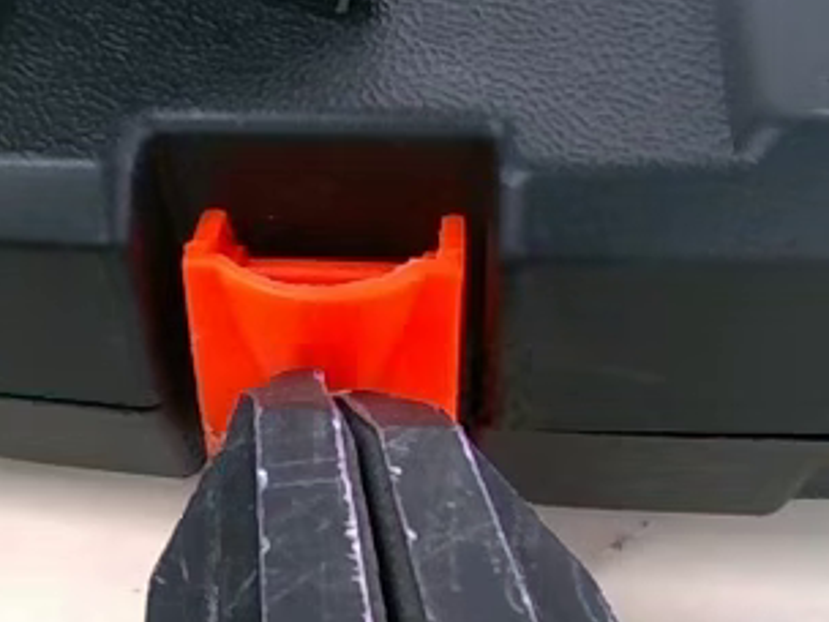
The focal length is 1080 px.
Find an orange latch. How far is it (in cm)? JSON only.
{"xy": [374, 326], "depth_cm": 9.9}
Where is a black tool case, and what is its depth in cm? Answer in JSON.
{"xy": [764, 75], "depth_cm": 10.4}
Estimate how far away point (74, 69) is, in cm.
12.0
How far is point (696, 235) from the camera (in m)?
0.102
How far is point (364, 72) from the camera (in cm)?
11.3
